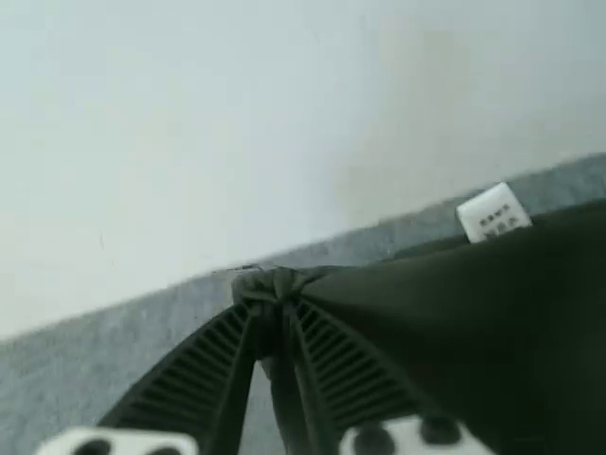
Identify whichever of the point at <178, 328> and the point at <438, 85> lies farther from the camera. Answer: point at <178, 328>
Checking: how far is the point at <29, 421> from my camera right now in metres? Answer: 0.288
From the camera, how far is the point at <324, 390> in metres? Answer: 0.090
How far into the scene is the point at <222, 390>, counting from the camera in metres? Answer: 0.091
